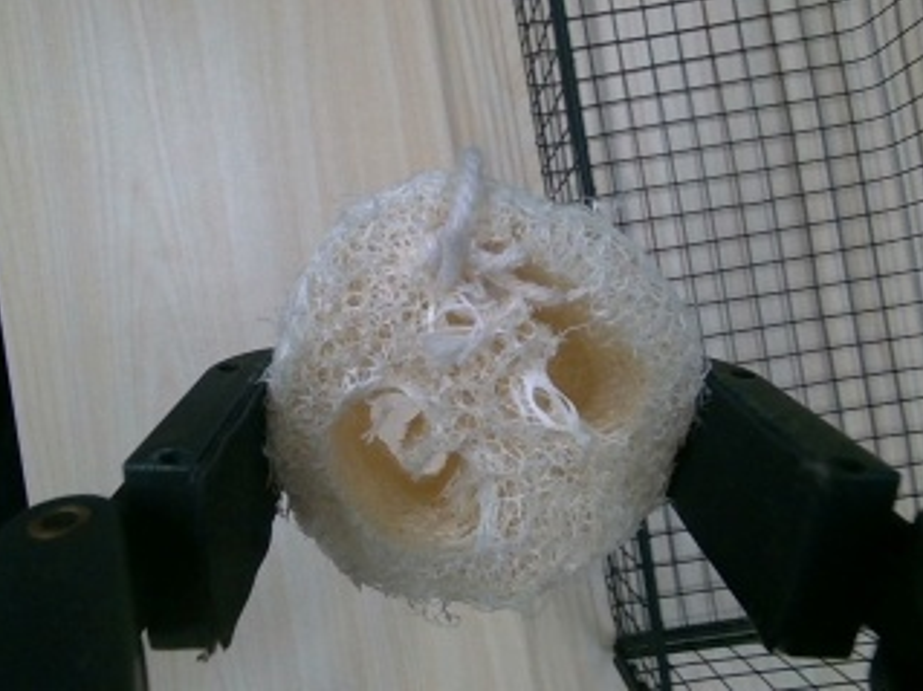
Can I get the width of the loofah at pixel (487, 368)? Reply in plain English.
I'd say 5 cm.

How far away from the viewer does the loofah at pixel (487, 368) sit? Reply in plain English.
7 cm.

